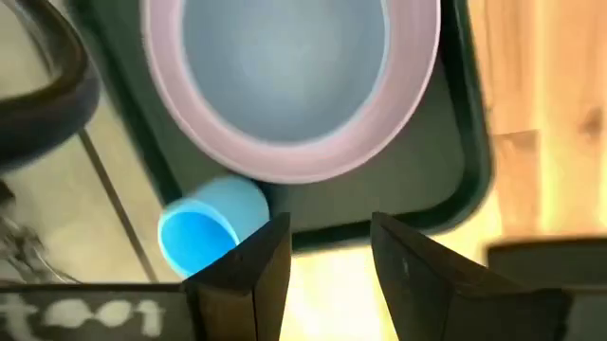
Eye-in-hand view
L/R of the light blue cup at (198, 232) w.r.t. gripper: Left.
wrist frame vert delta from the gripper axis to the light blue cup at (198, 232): Down by 103 millimeters.
